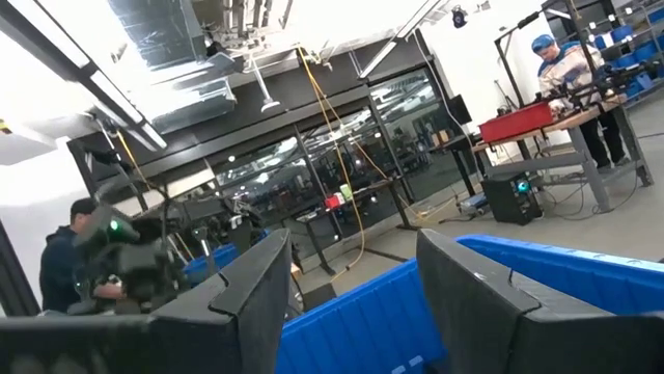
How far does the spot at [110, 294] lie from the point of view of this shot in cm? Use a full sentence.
The depth of the spot at [110, 294] is 45 centimetres.
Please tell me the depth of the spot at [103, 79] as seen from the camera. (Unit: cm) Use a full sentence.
The camera is separated from the spot at [103, 79] by 223 centimetres.
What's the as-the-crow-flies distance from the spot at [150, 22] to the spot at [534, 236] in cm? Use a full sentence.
The distance separating the spot at [150, 22] and the spot at [534, 236] is roughly 348 centimetres.
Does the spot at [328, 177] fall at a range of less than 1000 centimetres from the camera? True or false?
true
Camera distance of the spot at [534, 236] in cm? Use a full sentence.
The spot at [534, 236] lies at roughly 301 centimetres from the camera.
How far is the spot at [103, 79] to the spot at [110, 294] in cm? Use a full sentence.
As the crow flies, the spot at [103, 79] to the spot at [110, 294] is 231 centimetres.
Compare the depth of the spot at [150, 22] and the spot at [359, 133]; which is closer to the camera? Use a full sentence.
Out of the spot at [150, 22] and the spot at [359, 133], closest to the camera is the spot at [150, 22].
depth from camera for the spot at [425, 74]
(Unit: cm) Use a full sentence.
The spot at [425, 74] has a depth from the camera of 534 centimetres.
